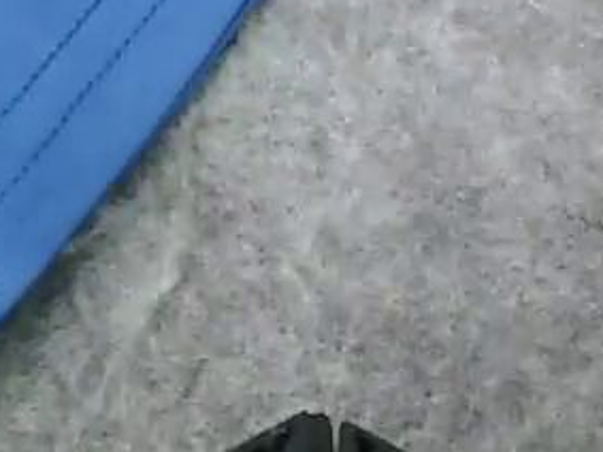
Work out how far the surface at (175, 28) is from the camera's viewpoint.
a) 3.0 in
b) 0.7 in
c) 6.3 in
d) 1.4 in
c) 6.3 in

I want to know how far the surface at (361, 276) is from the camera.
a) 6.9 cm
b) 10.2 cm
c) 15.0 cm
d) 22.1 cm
c) 15.0 cm

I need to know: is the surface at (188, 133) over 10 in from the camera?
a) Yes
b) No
b) No

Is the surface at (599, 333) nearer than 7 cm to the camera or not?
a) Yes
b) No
b) No

